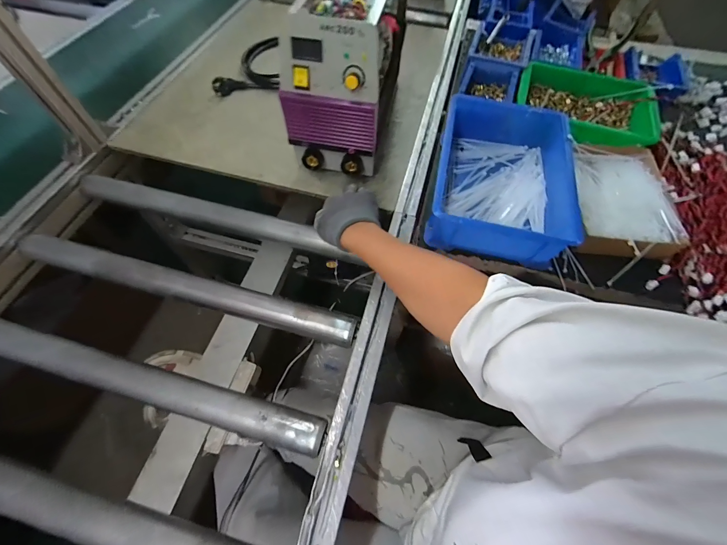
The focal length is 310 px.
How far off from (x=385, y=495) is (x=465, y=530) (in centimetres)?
25.0

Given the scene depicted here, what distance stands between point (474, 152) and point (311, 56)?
34.7cm

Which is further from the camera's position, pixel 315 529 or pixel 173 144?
pixel 173 144

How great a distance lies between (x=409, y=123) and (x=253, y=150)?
339mm

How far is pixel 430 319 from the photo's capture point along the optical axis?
37.0cm

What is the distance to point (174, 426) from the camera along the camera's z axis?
597mm

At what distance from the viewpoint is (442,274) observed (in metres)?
0.355

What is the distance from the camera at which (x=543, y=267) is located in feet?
1.606

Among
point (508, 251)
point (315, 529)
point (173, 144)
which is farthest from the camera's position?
point (173, 144)

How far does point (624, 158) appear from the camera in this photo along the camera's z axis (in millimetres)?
560

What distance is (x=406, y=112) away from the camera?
704 mm

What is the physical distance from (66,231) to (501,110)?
2.771 feet

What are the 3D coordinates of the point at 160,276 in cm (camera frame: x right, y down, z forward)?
(-32.7, 0.6, 50.0)

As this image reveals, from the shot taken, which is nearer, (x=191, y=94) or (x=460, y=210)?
(x=460, y=210)

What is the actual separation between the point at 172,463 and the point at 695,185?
1.090 meters

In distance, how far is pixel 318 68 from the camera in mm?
442

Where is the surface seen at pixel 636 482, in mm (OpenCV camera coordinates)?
(134, 103, 152)

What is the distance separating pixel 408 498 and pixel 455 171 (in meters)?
0.554

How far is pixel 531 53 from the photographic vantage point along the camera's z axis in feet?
2.133

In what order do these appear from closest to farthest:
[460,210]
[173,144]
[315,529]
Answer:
[315,529] < [460,210] < [173,144]

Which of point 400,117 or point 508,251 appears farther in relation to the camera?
point 400,117

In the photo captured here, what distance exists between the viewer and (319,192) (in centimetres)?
57.7

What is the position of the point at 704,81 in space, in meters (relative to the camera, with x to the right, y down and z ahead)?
(0.775, -0.434, 0.705)
